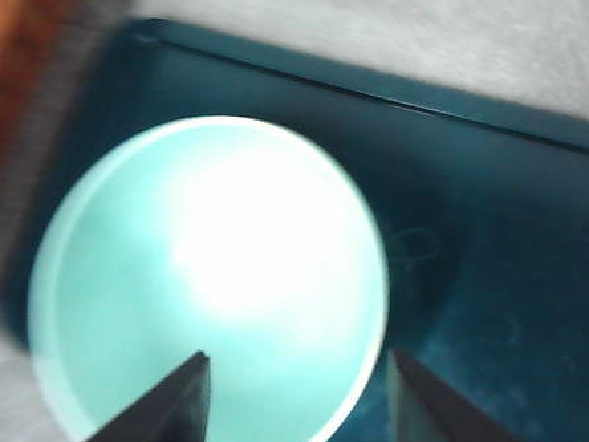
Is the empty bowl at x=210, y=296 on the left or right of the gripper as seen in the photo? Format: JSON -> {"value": "left"}
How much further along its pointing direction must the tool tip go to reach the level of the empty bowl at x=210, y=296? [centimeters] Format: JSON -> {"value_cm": 12.0}
